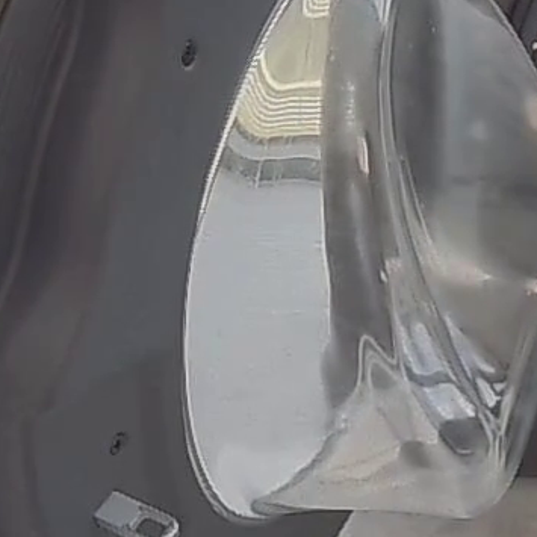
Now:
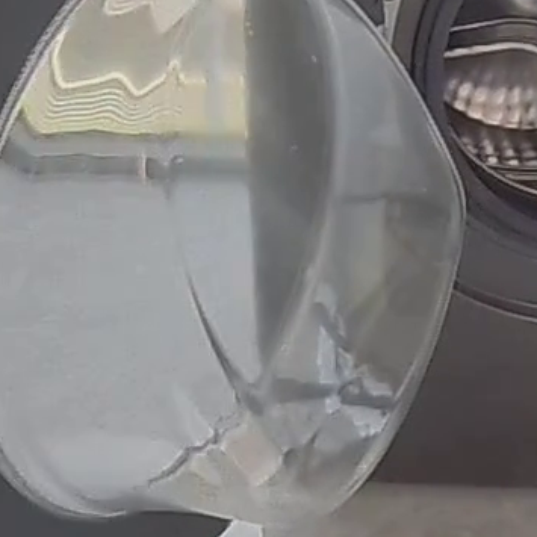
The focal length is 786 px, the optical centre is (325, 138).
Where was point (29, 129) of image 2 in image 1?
[243, 131]
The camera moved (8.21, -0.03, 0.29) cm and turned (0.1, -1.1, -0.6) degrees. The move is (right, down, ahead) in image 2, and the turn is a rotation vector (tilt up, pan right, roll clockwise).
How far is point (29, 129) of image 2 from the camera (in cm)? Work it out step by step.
Match in image 1: (243, 131)
Lens distortion: too large to triangulate
Depth by eye ≈ 26.6 cm
